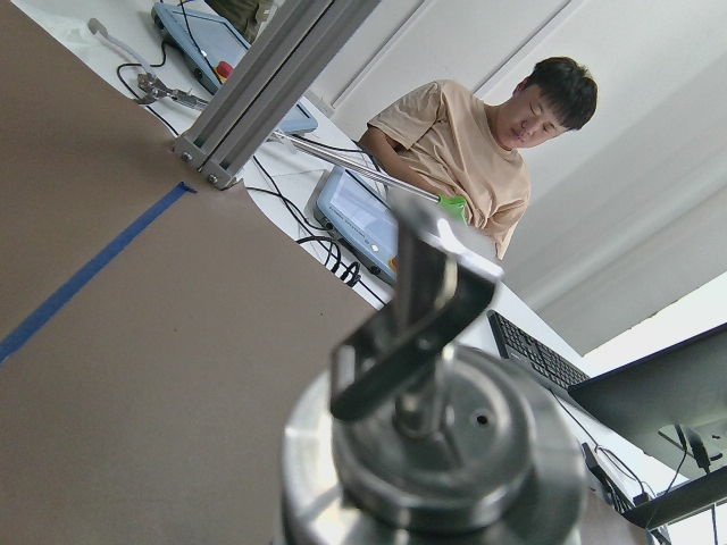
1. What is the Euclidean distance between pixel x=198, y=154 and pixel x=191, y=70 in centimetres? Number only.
43.9
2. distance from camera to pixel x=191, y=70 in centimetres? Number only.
88.2
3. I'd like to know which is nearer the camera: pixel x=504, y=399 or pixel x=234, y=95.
pixel x=504, y=399
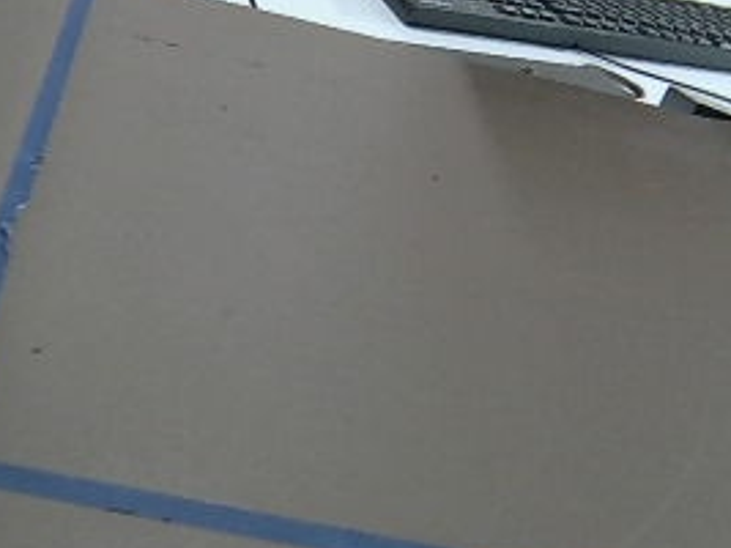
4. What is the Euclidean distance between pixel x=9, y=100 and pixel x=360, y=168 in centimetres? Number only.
15.4
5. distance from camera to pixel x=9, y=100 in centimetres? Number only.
51.1
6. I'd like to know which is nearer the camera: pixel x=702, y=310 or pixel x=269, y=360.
pixel x=269, y=360
